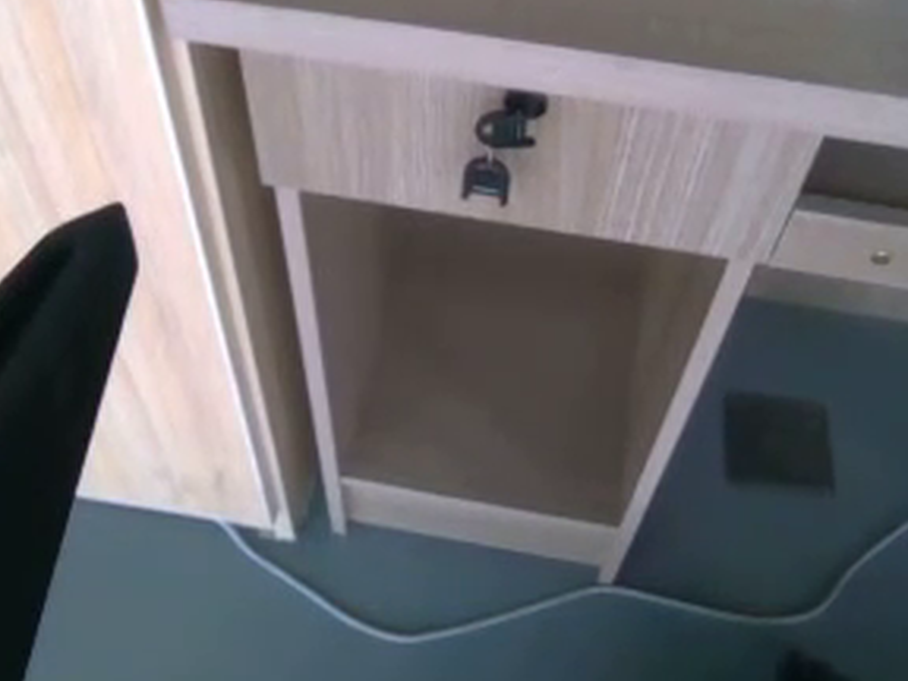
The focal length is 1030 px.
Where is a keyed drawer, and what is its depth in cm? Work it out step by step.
Position in the image: (647, 178)
Edges: (254, 117), (784, 198)
Apparent size = √((784 - 254)² + (198 - 117)²) = 536 px
Real size ≈ 28.3 cm
Depth = focal length · real size / apparent size = 1030 · 28.3 / 536 = 54.4 cm
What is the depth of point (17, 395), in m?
0.097
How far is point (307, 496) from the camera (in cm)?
104.9
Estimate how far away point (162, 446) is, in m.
0.891
